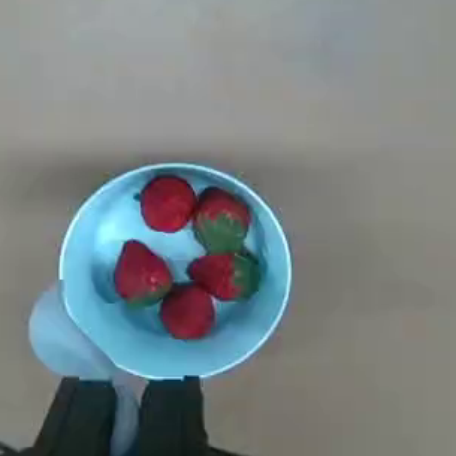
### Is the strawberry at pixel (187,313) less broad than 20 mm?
No

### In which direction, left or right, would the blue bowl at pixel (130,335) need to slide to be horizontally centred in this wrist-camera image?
Right

